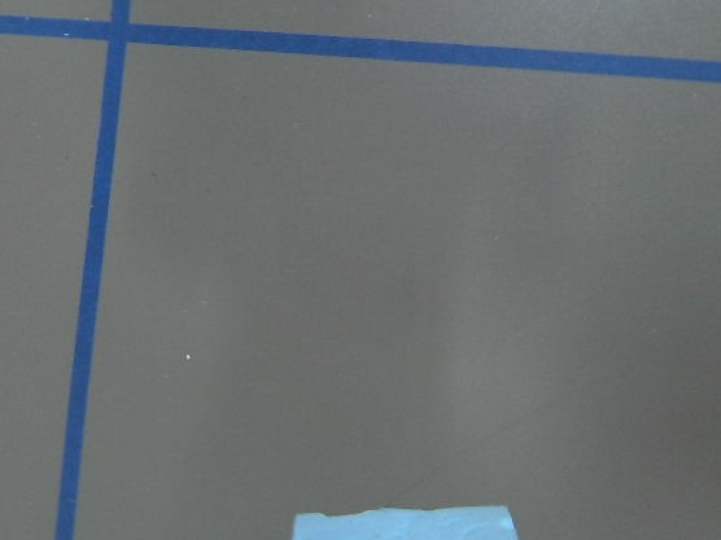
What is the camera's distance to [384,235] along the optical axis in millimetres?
300

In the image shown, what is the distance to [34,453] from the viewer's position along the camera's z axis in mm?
318

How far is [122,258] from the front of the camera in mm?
312

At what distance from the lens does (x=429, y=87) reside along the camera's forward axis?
29.8cm

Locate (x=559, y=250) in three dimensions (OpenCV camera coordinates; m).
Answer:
(0.097, -0.010, 0.293)

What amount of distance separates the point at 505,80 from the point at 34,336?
0.912 feet

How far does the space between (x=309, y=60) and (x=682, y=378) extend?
24.1 centimetres

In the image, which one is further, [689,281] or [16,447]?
[16,447]

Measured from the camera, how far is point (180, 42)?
0.31 meters

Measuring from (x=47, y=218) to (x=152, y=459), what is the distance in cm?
13.9

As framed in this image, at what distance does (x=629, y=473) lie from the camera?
0.958ft

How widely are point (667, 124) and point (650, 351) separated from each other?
0.360 ft

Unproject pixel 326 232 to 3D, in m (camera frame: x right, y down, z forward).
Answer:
(-0.017, -0.019, 0.303)

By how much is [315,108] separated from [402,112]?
44 mm

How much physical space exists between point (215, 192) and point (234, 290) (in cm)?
5.2

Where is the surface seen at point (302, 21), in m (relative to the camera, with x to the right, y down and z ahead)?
(-0.029, -0.127, 0.303)

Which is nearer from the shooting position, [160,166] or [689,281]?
[689,281]

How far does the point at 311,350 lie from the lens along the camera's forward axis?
0.998 feet

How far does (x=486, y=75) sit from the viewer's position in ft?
0.97

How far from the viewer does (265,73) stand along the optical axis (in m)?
0.30

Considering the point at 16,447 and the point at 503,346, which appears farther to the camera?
the point at 16,447
